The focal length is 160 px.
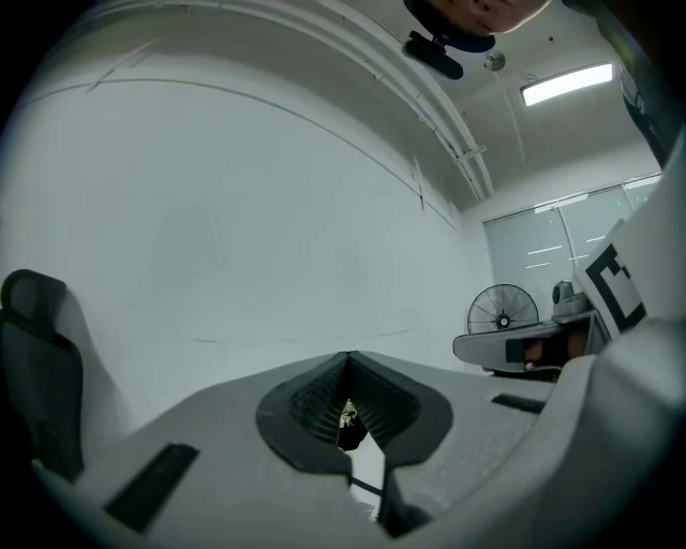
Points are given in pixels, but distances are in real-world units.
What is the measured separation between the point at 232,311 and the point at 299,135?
85.6 centimetres

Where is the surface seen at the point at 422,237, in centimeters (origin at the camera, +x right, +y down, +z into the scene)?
(61.5, -27.8, 117.6)

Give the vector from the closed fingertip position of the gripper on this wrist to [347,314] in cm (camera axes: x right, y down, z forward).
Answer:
(0.9, 12.4, 56.8)

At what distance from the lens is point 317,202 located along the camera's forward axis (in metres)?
0.674

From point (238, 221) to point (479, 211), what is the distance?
2.845 meters

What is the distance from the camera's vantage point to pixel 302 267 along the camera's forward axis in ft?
1.952

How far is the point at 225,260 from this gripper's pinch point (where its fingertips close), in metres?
0.515

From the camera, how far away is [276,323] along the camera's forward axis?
1.664 ft

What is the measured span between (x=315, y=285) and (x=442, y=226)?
1.511m

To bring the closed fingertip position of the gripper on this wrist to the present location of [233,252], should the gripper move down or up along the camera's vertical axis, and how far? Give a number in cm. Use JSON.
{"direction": "up", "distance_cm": 12.0}

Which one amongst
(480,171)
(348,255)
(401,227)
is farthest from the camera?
(480,171)

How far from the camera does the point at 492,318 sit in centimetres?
139.3

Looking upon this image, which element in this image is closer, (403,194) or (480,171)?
(403,194)

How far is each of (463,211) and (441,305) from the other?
5.983 ft

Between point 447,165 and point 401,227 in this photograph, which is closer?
point 401,227

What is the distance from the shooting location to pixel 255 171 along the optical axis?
0.525m

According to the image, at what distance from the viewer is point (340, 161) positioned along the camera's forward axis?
0.795 m

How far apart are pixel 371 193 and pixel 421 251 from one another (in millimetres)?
570

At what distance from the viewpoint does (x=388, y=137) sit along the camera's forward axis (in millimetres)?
1231

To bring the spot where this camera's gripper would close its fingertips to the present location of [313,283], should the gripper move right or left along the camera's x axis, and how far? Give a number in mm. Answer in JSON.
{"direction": "left", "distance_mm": 124}

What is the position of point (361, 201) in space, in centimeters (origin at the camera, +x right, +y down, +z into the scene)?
(9.7, -39.3, 83.7)

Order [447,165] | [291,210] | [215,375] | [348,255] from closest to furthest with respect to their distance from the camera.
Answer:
[215,375], [291,210], [348,255], [447,165]

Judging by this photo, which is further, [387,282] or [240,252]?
[387,282]

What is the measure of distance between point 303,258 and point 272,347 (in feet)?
1.099

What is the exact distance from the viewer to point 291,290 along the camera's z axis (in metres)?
0.556

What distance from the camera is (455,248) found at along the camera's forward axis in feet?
5.329

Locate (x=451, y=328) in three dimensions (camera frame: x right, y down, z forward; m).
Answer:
(1.001, 0.517, 1.301)
